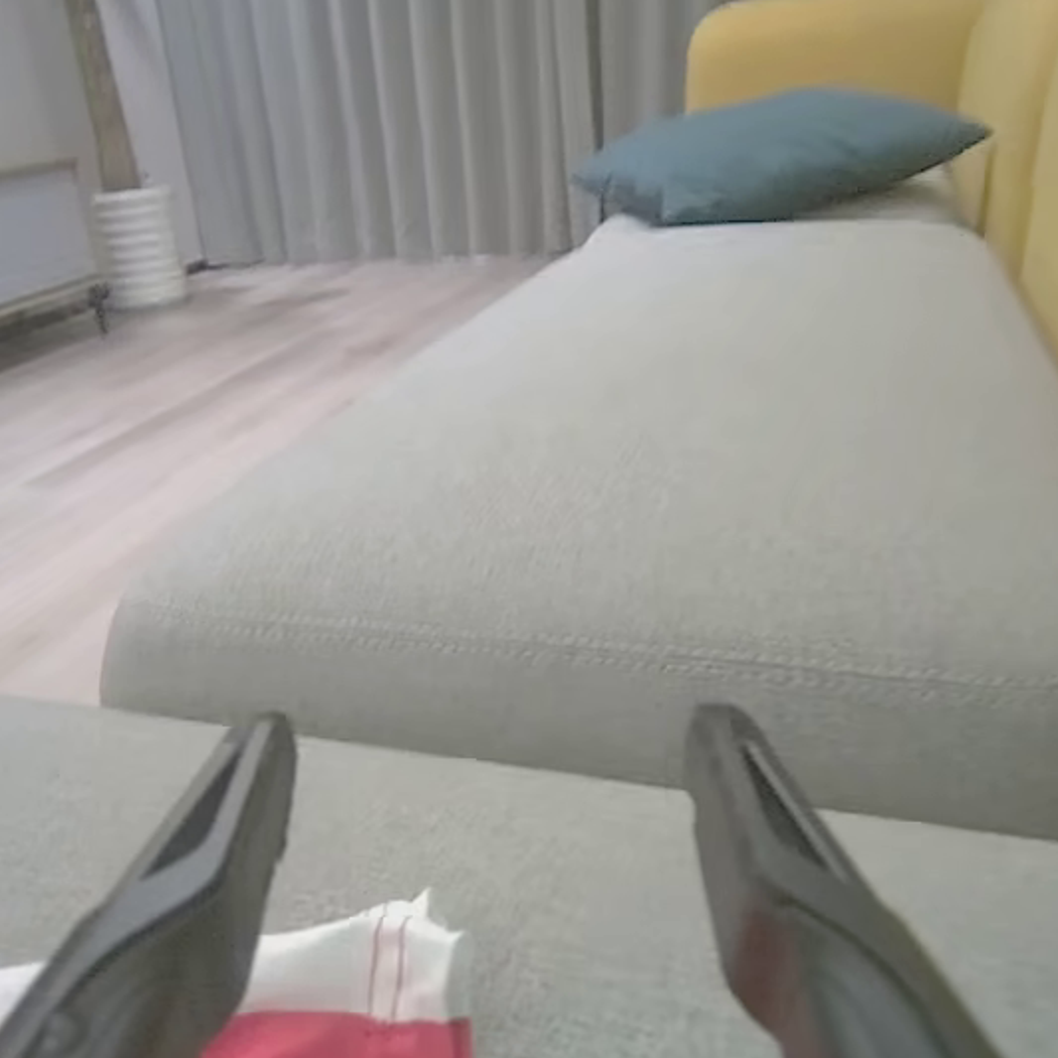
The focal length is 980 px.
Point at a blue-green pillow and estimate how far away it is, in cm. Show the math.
Location: (763, 159)
Opposite edges: (599, 197), (957, 116)
Apparent span = √((957 - 599)² + (197 - 116)²) = 367 px
Real span ≈ 51.8 cm
Distance = focal length · real span / apparent span = 980 · 51.8 / 367 = 138.3 cm
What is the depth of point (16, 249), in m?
2.67
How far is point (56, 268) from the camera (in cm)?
282.0
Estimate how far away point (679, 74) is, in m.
3.15
